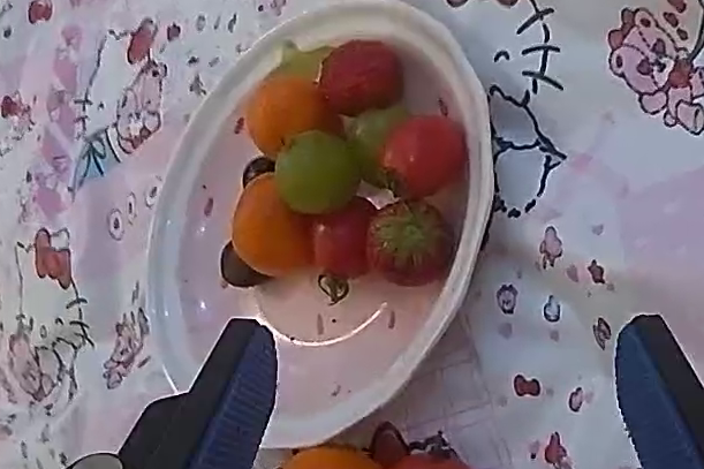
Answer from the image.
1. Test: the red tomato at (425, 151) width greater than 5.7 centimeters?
No
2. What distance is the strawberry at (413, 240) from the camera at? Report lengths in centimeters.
The camera is 24.6 centimeters from the strawberry at (413, 240).
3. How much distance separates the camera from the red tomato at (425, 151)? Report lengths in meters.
The depth is 0.252 meters.
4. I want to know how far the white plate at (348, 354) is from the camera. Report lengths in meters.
Maybe 0.276 meters.
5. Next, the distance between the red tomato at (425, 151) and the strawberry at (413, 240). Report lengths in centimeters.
I get 3.2 centimeters.
